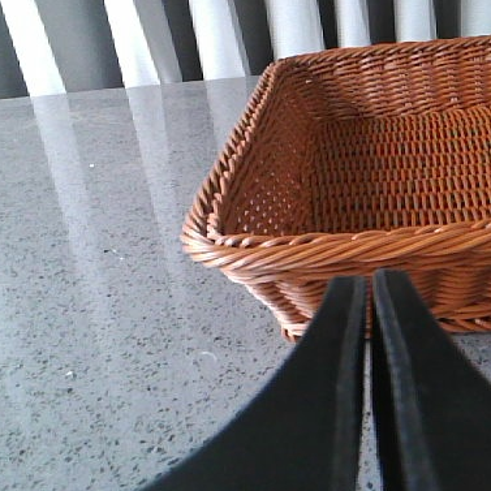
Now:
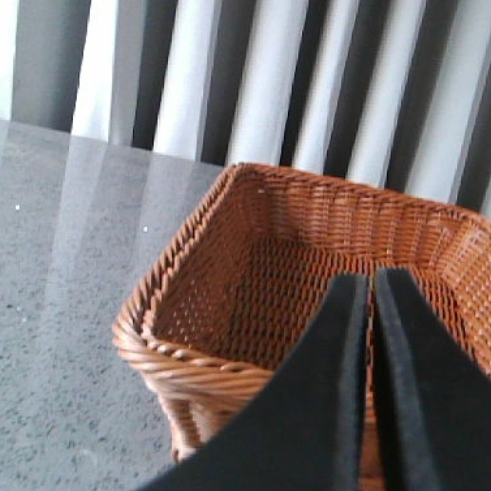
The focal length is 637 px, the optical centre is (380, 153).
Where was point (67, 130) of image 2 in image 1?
[120, 86]
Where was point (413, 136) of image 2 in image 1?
out of view
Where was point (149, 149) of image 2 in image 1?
[200, 79]
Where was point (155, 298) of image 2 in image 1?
[216, 201]
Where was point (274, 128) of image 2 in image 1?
[308, 19]
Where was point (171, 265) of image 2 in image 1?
[226, 168]
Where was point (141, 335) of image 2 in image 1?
[207, 236]
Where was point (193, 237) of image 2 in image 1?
[244, 139]
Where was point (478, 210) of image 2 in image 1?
out of view
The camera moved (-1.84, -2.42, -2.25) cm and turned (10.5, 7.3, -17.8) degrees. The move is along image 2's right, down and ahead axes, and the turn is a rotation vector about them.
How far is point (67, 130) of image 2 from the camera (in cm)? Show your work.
In image 1: (120, 86)
Lens distortion: small
Without the rotation = (120, 86) rotated by (-10.5, -7.3, 17.8) degrees = (42, 108)
Disparity in x = 42 - 67 = -25 px
Pixels from centre = 42 - 380 = -338 px
Depth = (focal length * move right - pixels from centre * move ahead) / disparity = (637 * (-1.84) - (-338) * (-2.25)) / (-25) = (-1172.08 - 760.5) / (-25) = -1932.58 / (-25) = 77.3 cm
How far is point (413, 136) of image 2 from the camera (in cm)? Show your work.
In image 1: out of view, so can't triangulate
Depth by eye: about 80.4 cm
